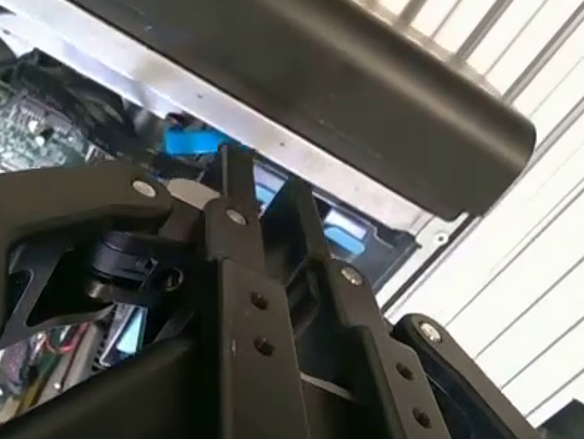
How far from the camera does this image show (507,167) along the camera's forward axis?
18.2cm

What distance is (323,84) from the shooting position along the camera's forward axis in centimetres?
16.6

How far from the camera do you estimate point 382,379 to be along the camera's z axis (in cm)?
9.2

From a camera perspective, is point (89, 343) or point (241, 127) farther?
point (89, 343)

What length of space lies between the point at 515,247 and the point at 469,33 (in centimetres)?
15.0

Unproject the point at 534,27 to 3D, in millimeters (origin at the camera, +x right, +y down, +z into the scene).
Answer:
(130, -103, 324)

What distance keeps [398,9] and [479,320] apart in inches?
9.06

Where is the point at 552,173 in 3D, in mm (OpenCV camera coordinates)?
(158, -28, 372)

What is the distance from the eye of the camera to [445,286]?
41.7 centimetres

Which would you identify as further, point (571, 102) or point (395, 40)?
point (571, 102)

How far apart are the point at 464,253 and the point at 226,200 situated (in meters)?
0.30

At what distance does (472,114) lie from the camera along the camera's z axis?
177 millimetres

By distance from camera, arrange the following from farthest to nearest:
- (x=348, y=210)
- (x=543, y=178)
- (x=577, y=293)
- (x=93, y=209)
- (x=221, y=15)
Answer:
(x=577, y=293) > (x=543, y=178) > (x=348, y=210) > (x=221, y=15) > (x=93, y=209)

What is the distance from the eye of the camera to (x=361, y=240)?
20.3cm

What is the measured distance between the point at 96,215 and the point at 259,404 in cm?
4.6

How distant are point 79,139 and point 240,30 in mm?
205

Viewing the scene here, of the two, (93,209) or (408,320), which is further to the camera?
(408,320)

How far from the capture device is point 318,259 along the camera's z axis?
13.6 cm

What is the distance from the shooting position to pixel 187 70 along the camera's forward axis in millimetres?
163

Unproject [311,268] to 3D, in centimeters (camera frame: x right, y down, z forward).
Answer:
(0.4, 1.1, 13.5)

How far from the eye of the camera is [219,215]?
4.86 inches

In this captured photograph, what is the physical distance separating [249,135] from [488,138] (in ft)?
0.23

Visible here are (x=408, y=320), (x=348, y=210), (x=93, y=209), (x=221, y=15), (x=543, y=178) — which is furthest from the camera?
(x=543, y=178)
